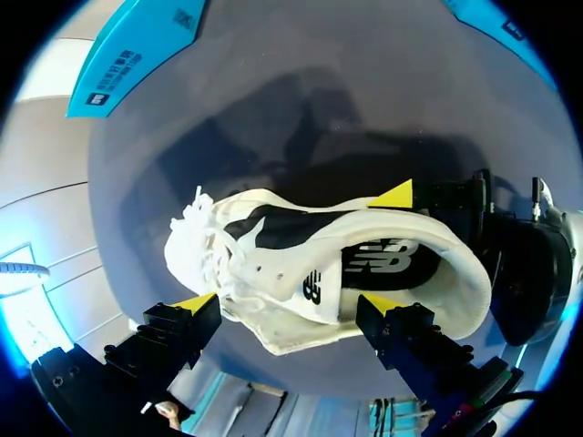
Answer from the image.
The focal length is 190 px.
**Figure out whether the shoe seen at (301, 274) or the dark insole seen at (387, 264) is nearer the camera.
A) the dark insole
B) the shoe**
B

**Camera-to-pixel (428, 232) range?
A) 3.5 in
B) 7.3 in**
A

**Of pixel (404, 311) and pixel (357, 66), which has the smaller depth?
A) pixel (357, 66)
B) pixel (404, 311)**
B

